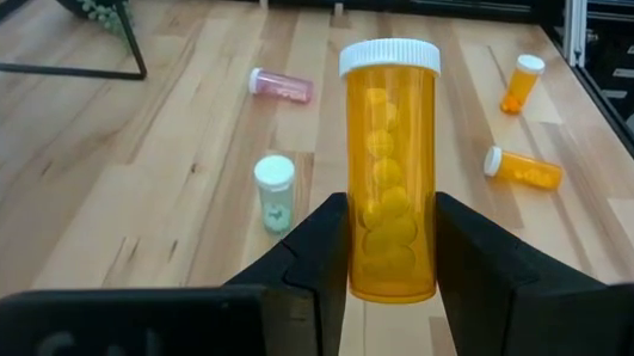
Q1. Fingertips: closer than 0.01 metres to the orange medicine bottle at column 391, row 153? Yes or no?
A1. No

